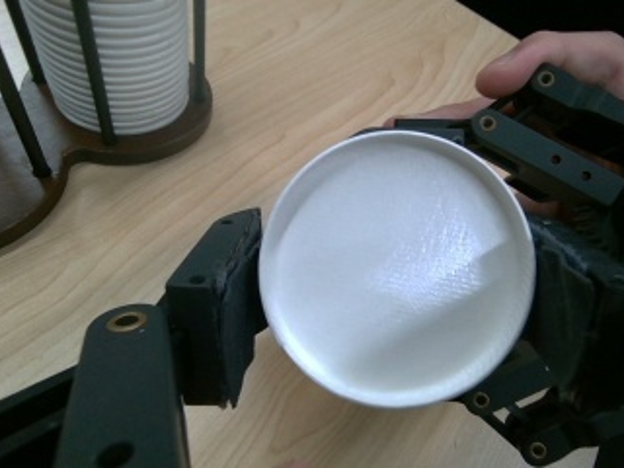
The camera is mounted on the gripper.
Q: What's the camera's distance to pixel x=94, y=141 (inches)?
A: 9.6 in
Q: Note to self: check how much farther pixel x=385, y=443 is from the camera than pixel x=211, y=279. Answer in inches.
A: 4.6 in
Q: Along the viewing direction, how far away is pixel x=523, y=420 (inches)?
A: 5.1 in
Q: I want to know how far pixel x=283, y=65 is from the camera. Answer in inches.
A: 13.4 in
